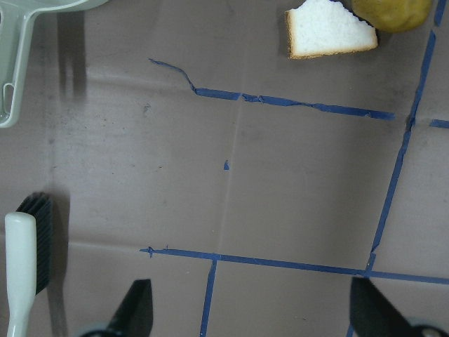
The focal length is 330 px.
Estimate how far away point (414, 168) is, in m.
0.460
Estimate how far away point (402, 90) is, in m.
0.432
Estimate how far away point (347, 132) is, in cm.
44.6
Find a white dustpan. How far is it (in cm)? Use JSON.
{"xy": [19, 14], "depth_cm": 35.3}
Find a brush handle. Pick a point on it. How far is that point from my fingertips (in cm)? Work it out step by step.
Where the fingertips would meet: at (249, 286), depth ~ 16.0 cm
Brush handle: at (19, 224), depth ~ 41.2 cm
Forward = object depth - fingertip depth = 41.2 - 16.0 = 25.2 cm
Right of the fingertips ~ -27.4 cm
Down from the fingertips ~ 1.3 cm
Straight-line distance = sqrt(forward**2 + right**2 + down**2) = sqrt(25.2**2 + (-27.4)**2 + 1.3**2) = 37.2 cm
